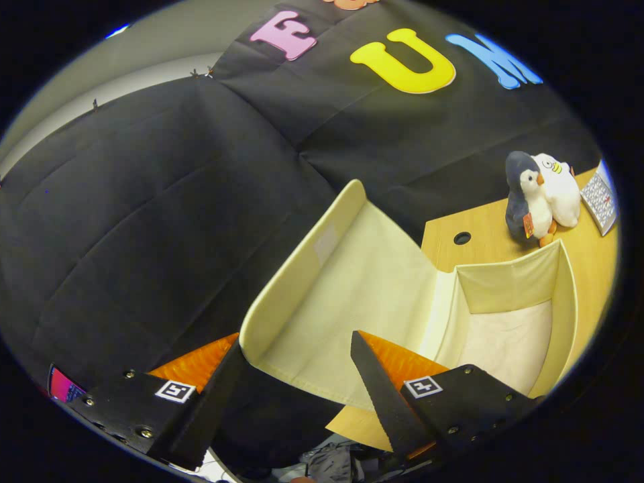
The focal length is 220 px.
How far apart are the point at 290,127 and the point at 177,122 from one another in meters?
0.438

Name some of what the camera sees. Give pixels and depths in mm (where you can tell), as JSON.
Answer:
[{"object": "white plush", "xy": [561, 191]}, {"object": "penguin plush", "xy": [522, 194]}, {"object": "wooden table", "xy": [486, 228], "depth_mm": 501}, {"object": "cream fabric storage box", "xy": [565, 302]}]

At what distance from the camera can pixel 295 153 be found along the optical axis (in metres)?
0.796

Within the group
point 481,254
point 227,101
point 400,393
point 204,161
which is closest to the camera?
point 400,393

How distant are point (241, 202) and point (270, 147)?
0.286m

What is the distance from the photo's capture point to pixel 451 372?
71mm

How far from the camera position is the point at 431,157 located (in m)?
0.639

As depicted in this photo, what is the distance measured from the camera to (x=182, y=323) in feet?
1.458

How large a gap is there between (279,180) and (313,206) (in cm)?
16.3

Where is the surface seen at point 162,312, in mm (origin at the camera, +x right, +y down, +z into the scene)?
(-395, 203, 419)

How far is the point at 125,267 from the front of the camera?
1.246 ft

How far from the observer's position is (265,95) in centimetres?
69.0

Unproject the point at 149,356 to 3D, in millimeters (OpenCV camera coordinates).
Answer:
(-430, 336, 353)

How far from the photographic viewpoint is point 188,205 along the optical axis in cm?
52.2

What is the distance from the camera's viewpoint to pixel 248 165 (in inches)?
26.18

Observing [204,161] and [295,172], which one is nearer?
[204,161]

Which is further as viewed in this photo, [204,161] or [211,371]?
[204,161]

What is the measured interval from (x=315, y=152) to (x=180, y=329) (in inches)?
32.99
